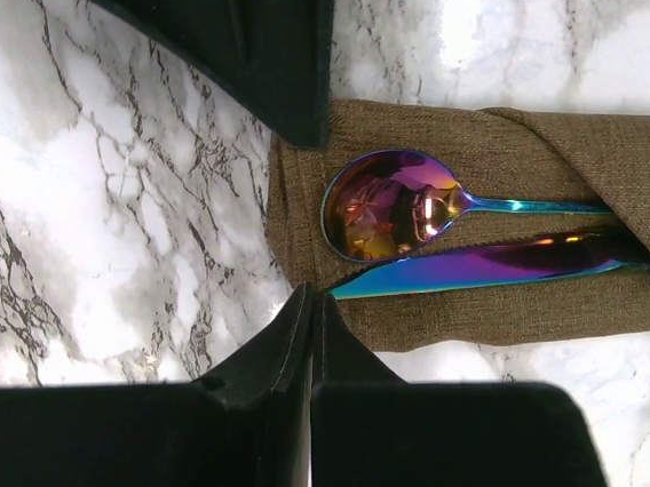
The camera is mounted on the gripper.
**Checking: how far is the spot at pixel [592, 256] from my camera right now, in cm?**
15.9 cm

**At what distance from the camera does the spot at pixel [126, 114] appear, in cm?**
16.4 cm

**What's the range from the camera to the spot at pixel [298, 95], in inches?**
5.2 in

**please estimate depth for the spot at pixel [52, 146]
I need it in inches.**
6.5 in

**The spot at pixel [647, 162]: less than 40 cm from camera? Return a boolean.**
true

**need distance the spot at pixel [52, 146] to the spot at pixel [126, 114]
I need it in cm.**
3.0 cm

